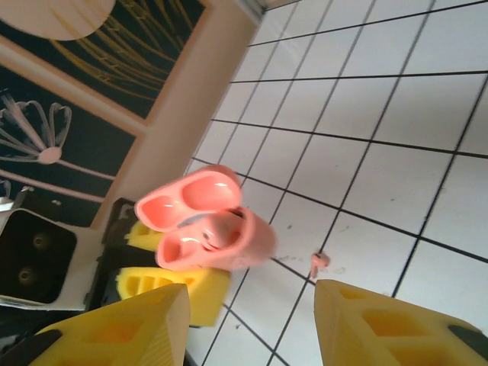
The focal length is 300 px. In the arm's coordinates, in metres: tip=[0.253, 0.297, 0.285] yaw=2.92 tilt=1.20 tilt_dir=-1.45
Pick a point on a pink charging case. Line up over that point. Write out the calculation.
Pink charging case: pixel (229, 239)
Spot straight below the gripper: (456, 356)
Error right in the picture ≈ -0.017 m
Error up in the picture ≈ 0.027 m
Picture right, in the arm's axes = (cos(yaw), sin(yaw)) = (cos(2.92), sin(2.92)) = (-0.976, 0.220)
Picture up, in the arm's axes = (-sin(yaw), cos(yaw)) = (-0.220, -0.976)
Move = error right · picture right + error up · picture up = -0.017 · (-0.976, 0.220) + 0.027 · (-0.220, -0.976) = (0.011, -0.030) m
New position = tip + move = (0.253, 0.297) + (0.011, -0.030) = (0.264, 0.267) m
Distance to move = √(0.011² + (-0.030)²) = 0.032 m
Lined up before the move (within 0.02 m)? 0.032 ≥ 0.02, so no
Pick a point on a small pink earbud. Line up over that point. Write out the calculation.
Small pink earbud: pixel (321, 261)
Spot straight below the gripper: (456, 356)
Error right in the picture ≈ -0.106 m
Error up in the picture ≈ 0.110 m
Picture right, in the arm's axes = (cos(yaw), sin(yaw)) = (cos(2.92), sin(2.92)) = (-0.976, 0.220)
Picture up, in the arm's axes = (-sin(yaw), cos(yaw)) = (-0.220, -0.976)
Move = error right · picture right + error up · picture up = -0.106 · (-0.976, 0.220) + 0.110 · (-0.220, -0.976) = (0.079, -0.131) m
New position = tip + move = (0.253, 0.297) + (0.079, -0.131) = (0.332, 0.166) m
Distance to move = √(0.079² + (-0.131)²) = 0.153 m
Lined up before the move (within 0.02 m)? 0.153 ≥ 0.02, so no
